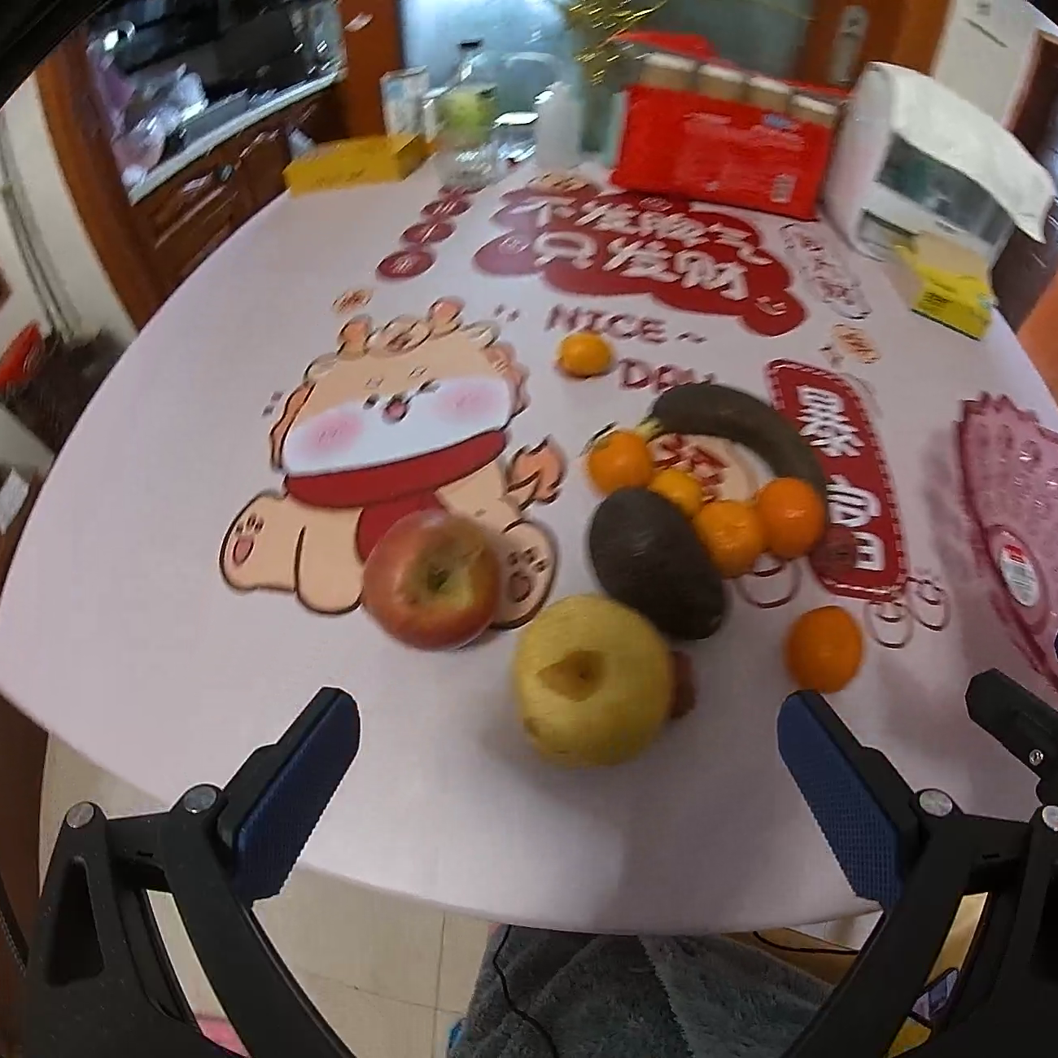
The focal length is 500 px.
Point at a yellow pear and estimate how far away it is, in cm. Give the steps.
Pixel: (595, 670)
Edges: (594, 595), (594, 764)
Size in pixels = 764 - 595 = 169 px
True size: about 6.7 cm
Distance = focal length * true size / size in pixels = 500 * 6.7 / 169 = 19.8 cm
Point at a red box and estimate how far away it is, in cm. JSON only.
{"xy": [689, 145], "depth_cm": 43.0}
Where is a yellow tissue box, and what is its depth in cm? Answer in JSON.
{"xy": [369, 159], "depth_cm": 47.2}
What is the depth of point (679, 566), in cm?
21.8
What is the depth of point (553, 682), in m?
0.189
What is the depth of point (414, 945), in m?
0.724
